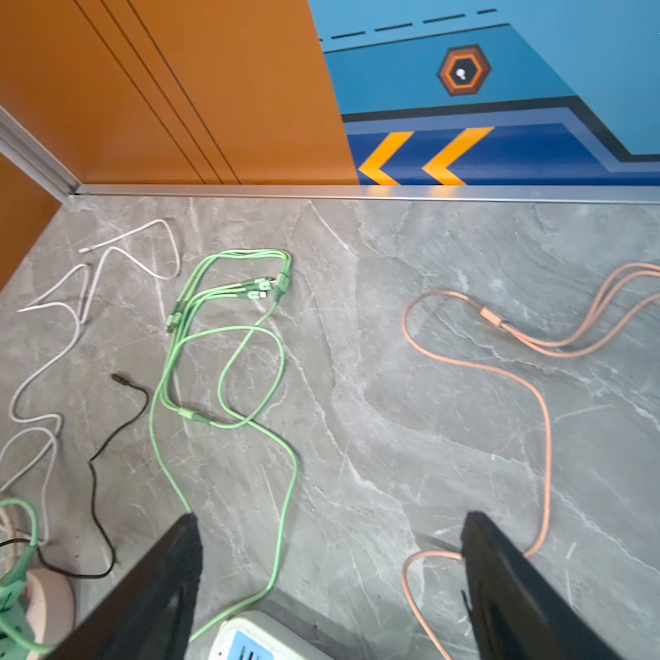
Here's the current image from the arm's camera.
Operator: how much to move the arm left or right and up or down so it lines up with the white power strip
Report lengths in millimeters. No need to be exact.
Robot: left 59 millimetres and down 218 millimetres
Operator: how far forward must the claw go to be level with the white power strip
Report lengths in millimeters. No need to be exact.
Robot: approx. 79 millimetres
